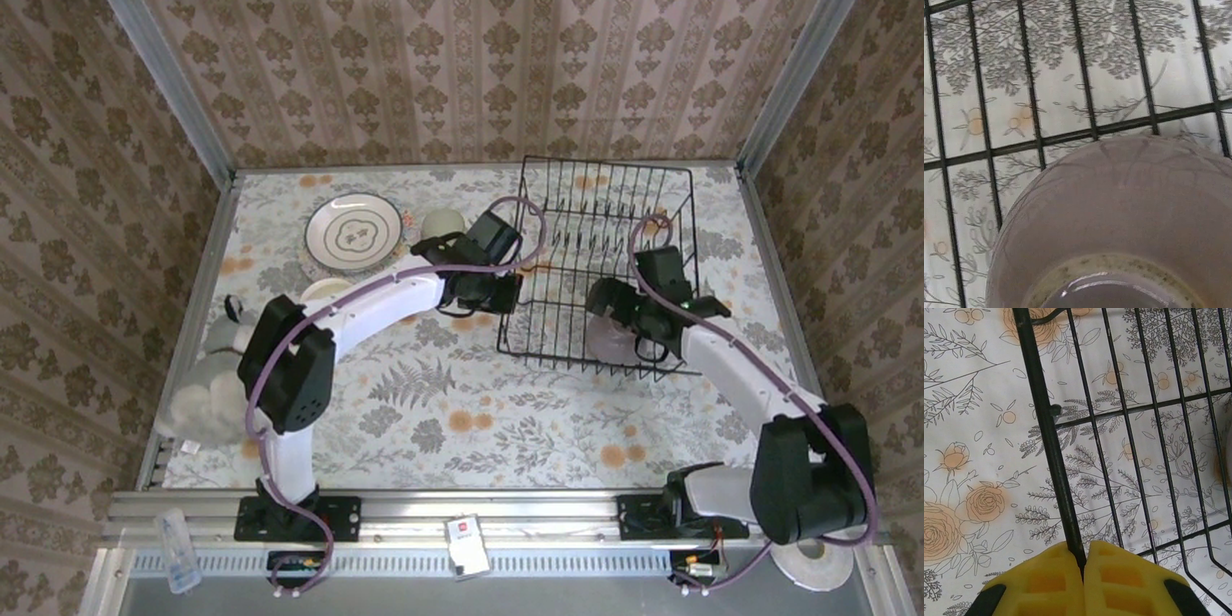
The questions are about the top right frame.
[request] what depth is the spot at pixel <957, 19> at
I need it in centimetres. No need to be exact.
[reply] Approximately 22 centimetres
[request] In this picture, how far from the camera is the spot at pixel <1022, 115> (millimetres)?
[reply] Approximately 203 millimetres
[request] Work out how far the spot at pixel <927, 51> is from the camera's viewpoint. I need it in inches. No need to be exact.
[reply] Approximately 9 inches
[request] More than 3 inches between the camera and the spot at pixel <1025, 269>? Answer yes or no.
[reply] Yes
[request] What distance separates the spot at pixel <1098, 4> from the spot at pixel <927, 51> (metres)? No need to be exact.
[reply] Approximately 0.10 metres
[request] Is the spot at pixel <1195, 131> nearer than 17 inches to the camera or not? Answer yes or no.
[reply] Yes
